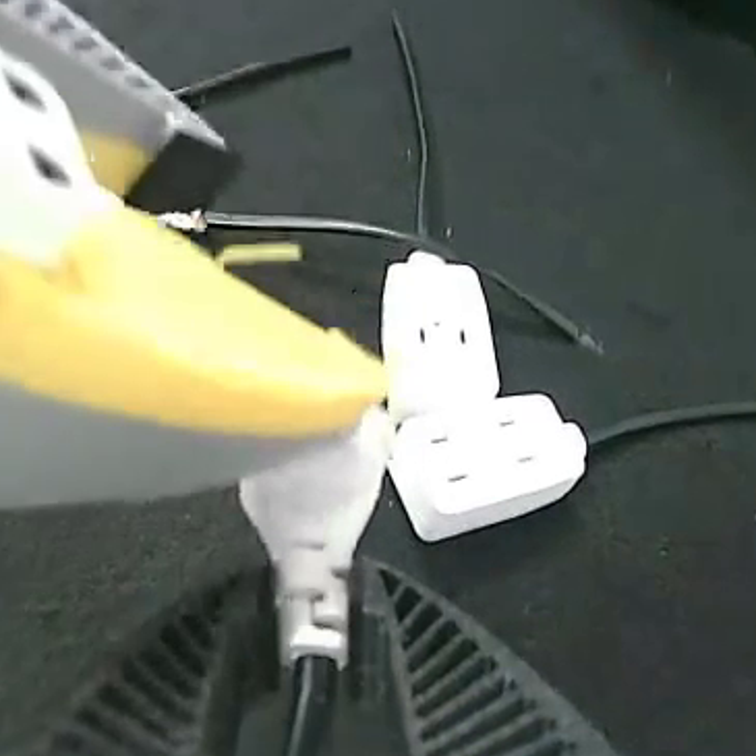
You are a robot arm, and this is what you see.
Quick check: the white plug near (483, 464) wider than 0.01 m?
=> yes
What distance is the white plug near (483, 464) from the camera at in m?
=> about 0.252 m
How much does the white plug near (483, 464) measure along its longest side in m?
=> about 0.054 m
